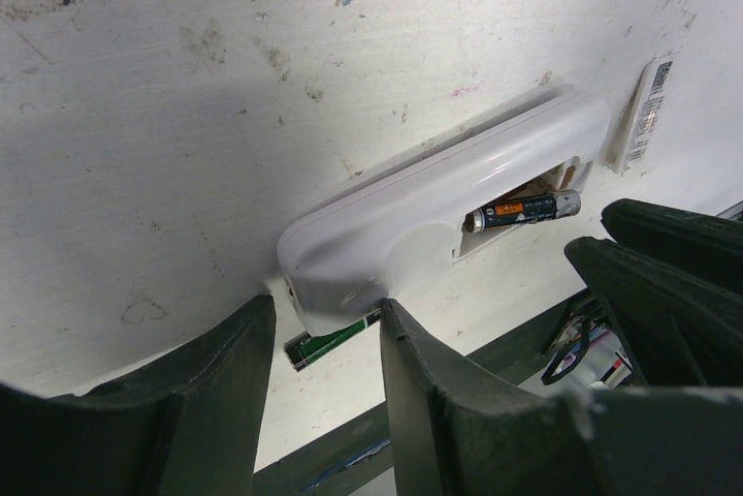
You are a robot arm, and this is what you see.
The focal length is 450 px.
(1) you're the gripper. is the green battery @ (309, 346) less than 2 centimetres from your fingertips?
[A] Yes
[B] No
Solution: [B] No
